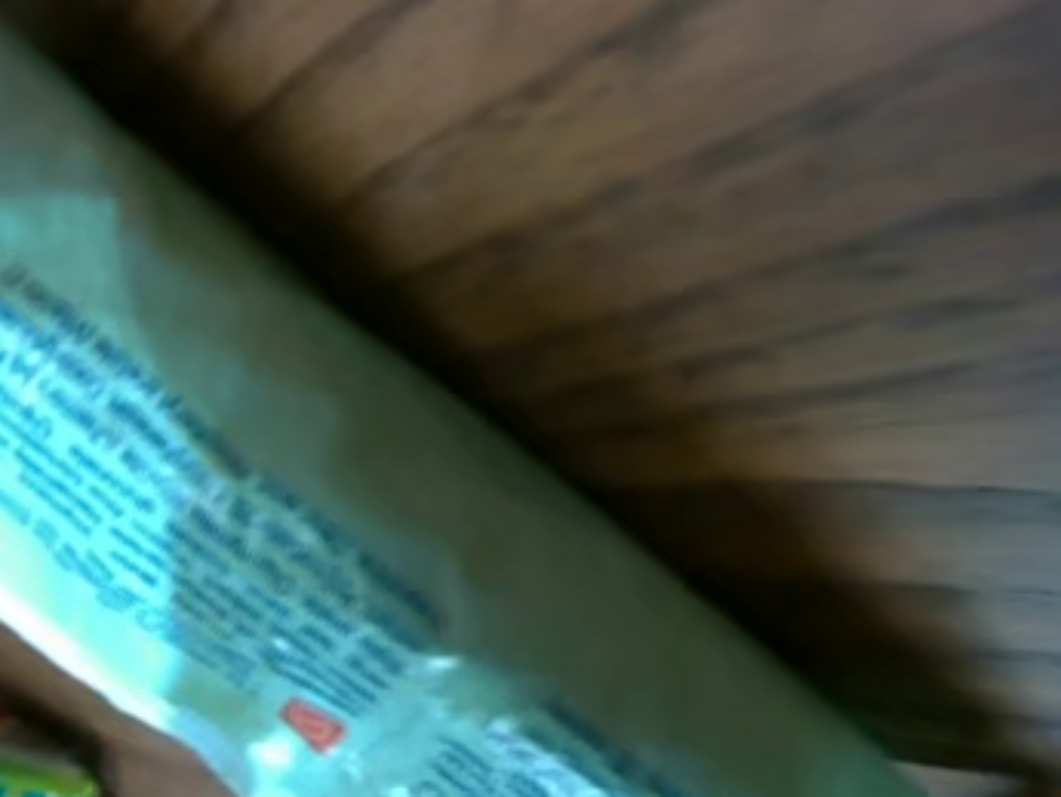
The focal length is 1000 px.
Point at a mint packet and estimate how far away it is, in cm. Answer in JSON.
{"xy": [210, 555], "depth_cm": 7.3}
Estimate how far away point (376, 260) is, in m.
0.085
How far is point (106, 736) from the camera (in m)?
0.253
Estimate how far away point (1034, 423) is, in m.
0.060
